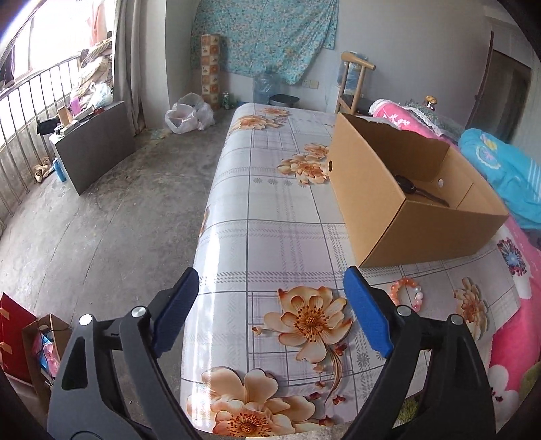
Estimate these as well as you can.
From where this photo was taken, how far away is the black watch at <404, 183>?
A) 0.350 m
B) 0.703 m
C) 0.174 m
A

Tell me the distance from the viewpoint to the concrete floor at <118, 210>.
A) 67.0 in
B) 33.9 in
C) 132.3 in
B

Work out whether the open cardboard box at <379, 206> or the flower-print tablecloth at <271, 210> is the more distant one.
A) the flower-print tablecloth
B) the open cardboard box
A

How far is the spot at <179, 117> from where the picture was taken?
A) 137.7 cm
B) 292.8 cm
A

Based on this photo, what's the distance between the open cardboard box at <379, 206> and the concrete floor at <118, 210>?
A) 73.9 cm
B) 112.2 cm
B

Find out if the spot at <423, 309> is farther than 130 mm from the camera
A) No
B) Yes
B

